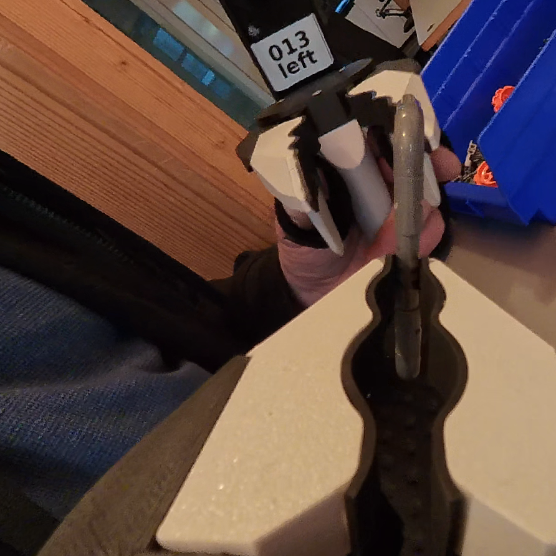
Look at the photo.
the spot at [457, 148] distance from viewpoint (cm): 51.5
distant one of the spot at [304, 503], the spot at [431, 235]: spot at [431, 235]
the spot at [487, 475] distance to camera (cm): 6.5
